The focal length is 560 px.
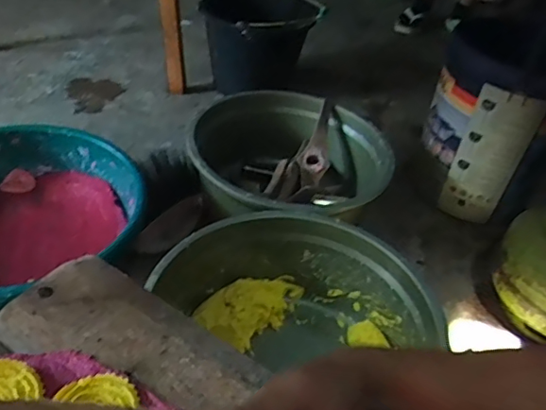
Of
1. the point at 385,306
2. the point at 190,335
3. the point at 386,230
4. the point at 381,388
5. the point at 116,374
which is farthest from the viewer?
the point at 386,230

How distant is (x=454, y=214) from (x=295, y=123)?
0.415 m

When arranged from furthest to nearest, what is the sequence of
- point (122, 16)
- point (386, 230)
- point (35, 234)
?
point (122, 16) > point (386, 230) > point (35, 234)

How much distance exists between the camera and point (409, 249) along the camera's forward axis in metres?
1.242

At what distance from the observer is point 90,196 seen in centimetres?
105.4

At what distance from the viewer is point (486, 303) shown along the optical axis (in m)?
1.063

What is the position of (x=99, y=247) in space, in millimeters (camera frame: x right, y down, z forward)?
(-313, 78, 996)

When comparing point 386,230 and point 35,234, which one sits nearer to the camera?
point 35,234

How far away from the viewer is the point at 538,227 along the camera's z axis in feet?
3.180

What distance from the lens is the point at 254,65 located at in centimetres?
147.9

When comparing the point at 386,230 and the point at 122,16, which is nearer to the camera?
the point at 386,230

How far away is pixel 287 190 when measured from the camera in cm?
118.6

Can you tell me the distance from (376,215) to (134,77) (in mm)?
830

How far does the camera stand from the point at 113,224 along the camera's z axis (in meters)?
1.021

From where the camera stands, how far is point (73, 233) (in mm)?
997

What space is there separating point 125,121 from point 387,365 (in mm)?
1194

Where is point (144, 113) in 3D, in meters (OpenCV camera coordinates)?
(-0.337, -0.238, 1.446)

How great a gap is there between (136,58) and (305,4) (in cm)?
55.2

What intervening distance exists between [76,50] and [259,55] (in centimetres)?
64.0

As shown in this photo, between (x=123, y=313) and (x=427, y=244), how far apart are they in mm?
816

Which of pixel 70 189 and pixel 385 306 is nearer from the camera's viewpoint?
pixel 385 306

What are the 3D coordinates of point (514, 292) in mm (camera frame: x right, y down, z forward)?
(414, 150, 988)

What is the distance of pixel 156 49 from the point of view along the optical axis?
173.6 cm
